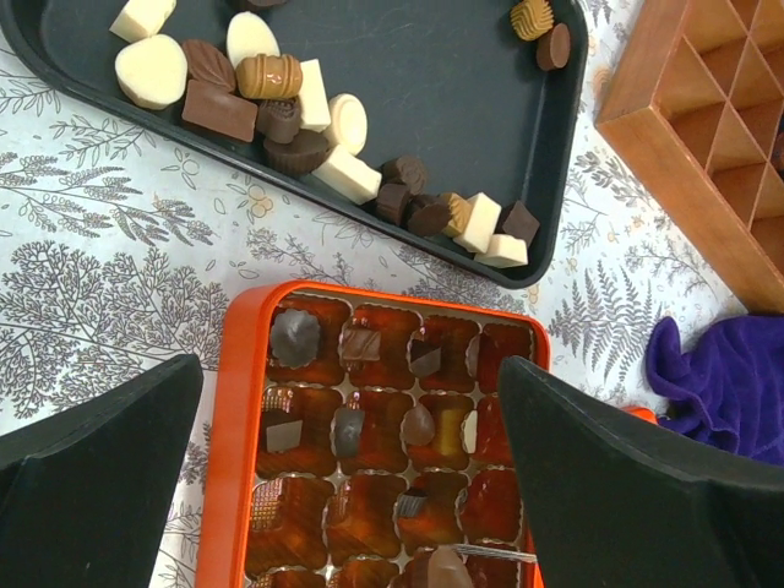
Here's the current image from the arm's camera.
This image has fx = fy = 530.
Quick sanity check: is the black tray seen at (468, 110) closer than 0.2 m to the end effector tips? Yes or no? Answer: No
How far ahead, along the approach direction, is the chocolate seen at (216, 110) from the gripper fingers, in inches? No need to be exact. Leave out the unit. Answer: 6
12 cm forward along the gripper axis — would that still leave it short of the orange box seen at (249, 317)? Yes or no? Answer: No
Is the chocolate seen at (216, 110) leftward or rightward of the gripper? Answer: left
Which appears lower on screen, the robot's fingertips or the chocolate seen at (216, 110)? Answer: The robot's fingertips
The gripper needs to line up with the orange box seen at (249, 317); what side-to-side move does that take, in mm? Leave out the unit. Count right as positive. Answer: -48
